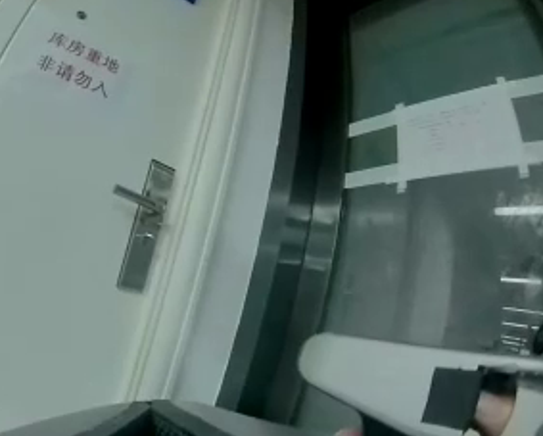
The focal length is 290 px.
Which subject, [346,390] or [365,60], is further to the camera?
[365,60]

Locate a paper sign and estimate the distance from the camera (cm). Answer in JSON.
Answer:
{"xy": [77, 66], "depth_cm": 56.8}

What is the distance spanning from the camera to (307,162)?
993mm

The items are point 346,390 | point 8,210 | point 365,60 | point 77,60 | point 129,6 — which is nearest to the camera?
point 346,390

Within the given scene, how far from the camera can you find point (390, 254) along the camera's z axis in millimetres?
805

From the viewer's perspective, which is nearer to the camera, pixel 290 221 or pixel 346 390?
pixel 346 390

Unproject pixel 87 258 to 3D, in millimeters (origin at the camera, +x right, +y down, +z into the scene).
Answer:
(-402, 84, 548)

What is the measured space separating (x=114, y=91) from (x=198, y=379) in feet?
2.643

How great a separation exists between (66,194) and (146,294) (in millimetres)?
315

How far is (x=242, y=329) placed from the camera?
0.818 m

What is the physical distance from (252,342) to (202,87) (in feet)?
2.499

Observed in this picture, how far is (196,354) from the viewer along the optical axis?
70.7 centimetres

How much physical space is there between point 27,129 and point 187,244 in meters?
0.472

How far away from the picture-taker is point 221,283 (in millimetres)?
787

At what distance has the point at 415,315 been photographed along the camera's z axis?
0.706 m

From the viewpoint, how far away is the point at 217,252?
0.785 meters

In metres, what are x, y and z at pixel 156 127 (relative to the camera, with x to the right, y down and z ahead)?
(-0.286, -0.248, 0.717)

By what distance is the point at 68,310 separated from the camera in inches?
19.74
